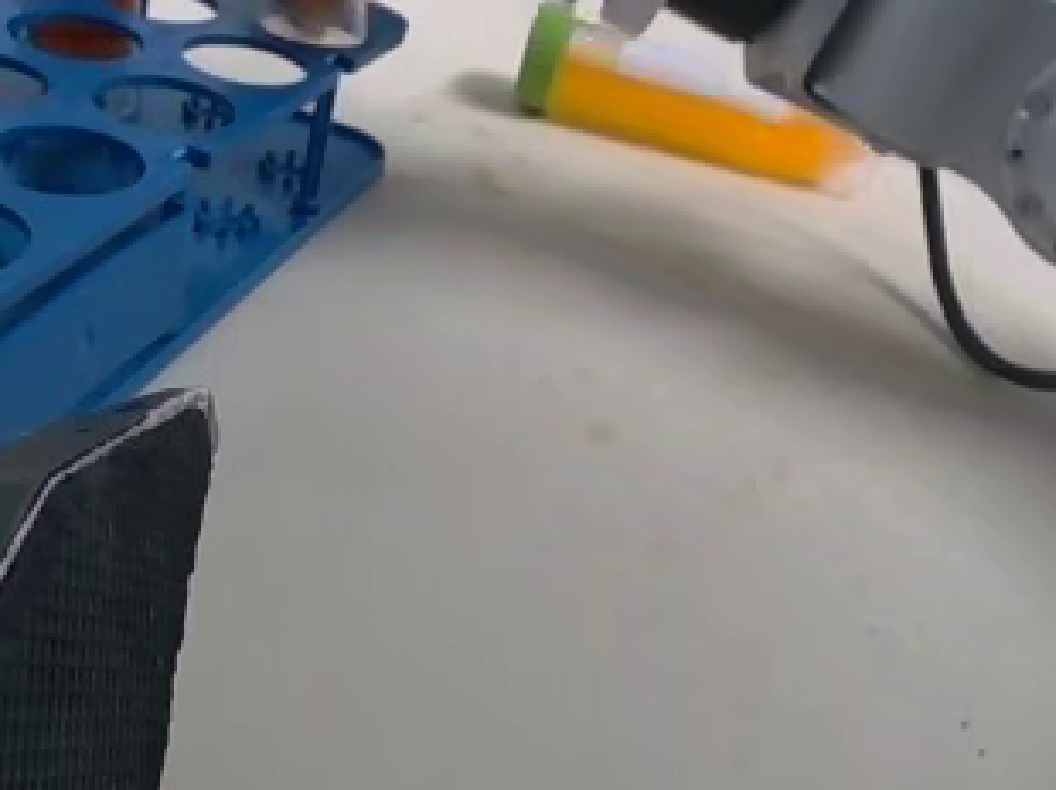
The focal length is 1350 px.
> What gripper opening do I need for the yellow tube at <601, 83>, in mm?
Around 27mm across.
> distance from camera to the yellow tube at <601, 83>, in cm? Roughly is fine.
Roughly 42cm from the viewpoint.
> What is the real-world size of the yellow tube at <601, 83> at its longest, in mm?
About 109mm.
